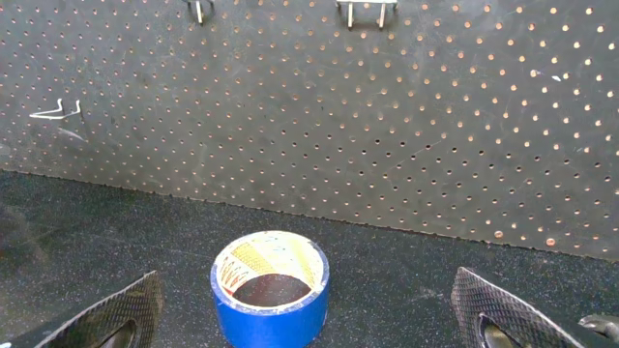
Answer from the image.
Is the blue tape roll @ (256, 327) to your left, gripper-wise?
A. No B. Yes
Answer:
B
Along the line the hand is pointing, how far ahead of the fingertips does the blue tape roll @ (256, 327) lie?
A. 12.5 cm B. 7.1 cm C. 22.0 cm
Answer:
B
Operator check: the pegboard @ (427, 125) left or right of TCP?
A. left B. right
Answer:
B
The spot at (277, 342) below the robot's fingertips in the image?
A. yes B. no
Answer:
A
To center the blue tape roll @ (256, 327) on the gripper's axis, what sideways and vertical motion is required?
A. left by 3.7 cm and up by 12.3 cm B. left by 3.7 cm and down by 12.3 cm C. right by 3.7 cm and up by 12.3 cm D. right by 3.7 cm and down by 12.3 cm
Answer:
B
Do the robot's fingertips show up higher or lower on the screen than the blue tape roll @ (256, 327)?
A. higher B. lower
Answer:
A
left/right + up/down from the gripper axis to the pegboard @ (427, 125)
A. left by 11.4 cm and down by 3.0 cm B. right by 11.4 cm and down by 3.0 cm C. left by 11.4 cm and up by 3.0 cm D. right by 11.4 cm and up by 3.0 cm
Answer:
B
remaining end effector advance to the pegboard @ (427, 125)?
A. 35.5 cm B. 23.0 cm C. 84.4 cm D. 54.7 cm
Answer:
B
